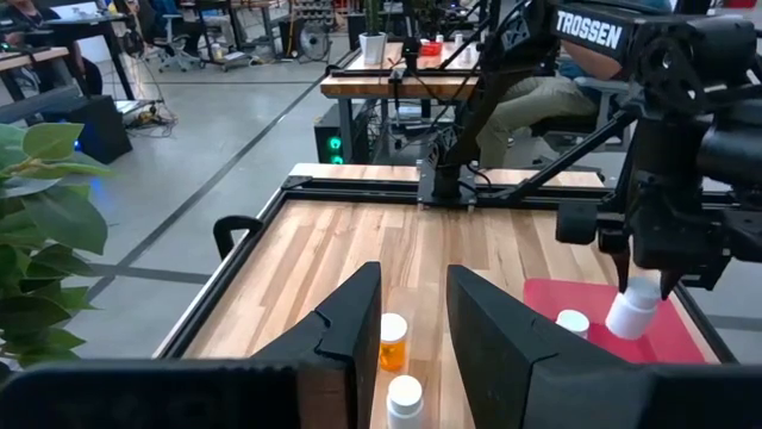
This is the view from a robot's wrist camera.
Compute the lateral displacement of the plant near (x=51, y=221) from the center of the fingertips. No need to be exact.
16cm left
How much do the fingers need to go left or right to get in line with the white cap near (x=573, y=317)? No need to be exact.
23cm right
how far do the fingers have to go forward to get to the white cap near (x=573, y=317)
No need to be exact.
about 31cm
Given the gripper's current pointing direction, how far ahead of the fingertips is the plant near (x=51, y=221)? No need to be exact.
about 6cm
